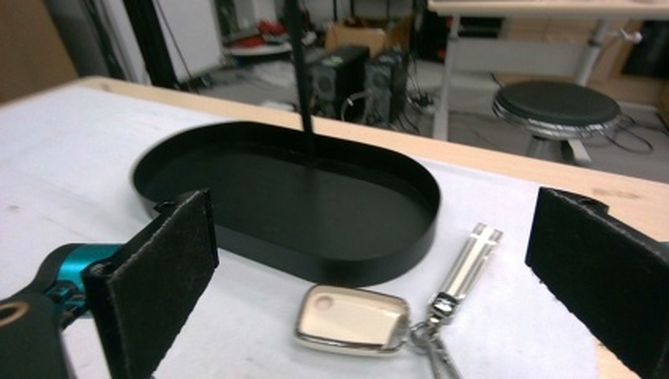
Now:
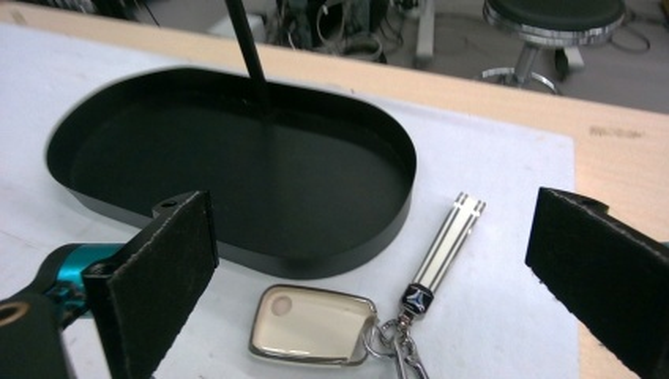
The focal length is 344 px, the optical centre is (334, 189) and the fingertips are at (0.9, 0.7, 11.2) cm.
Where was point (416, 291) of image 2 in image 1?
[443, 299]
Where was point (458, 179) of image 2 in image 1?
[477, 218]
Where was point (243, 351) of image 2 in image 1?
[287, 340]
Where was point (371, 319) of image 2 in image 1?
[404, 318]
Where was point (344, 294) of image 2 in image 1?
[380, 294]
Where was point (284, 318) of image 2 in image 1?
[326, 312]
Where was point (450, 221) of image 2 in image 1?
[470, 247]
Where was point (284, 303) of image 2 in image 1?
[326, 301]
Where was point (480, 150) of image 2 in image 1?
[495, 197]
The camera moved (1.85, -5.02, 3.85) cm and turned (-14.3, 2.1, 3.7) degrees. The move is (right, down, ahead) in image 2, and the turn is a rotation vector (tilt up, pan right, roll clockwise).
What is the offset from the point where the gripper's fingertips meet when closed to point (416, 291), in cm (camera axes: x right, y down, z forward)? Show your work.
In image 1: (443, 299)
Lens distortion: small
With the camera's turn undone = (443, 299) rotated by (14.3, -2.1, -3.7) degrees = (429, 203)
Disparity in y = 203 - 291 = -88 px
Pixels from centre = 203 - 189 = 14 px
Depth = (focal length · move down - pixels from centre · move ahead) / disparity = (344 · (-5.02) - 14 · 3.85) / (-88) = (-1726.88 - 53.9) / (-88) = -1780.78 / (-88) = 20.2 cm
Right of the camera = (x - centre x) · depth / focal length = (416 - 334) · 20.2 / 344 = 4.8 cm
Down from the camera = (y - centre y) · depth / focal length = (291 - 189) · 20.2 / 344 = 6.0 cm
Offset = (right, down, depth) - fingertips = (4.8, 6.0, 20.2) - (0.9, 0.7, 11.2) = (3.9, 5.3, 9.0) cm
Would closing now pinch that exact spot? no
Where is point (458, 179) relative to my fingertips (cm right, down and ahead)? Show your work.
In image 1: (477, 218)
Lens distortion: small
With the camera's turn undone = (477, 218) rotated by (14.3, -2.1, -3.7) degrees = (463, 123)
Disparity in y = 123 - 179 = -56 px
Pixels from centre = 123 - 189 = -66 px
Depth = (focal length · move down - pixels from centre · move ahead) / disparity = (344 · (-5.02) - (-66) · 3.85) / (-56) = (-1726.88 - (-254.1)) / (-56) = -1472.78 / (-56) = 26.3 cm
Right of the camera = (x - centre x) · depth / focal length = (458 - 334) · 26.3 / 344 = 9.5 cm
Down from the camera = (y - centre y) · depth / focal length = (179 - 189) · 26.3 / 344 = -0.8 cm
Offset = (right, down, depth) - fingertips = (9.5, -0.8, 26.3) - (0.9, 0.7, 11.2) = (8.6, -1.5, 15.1) cm
Would closing now pinch that exact spot? no
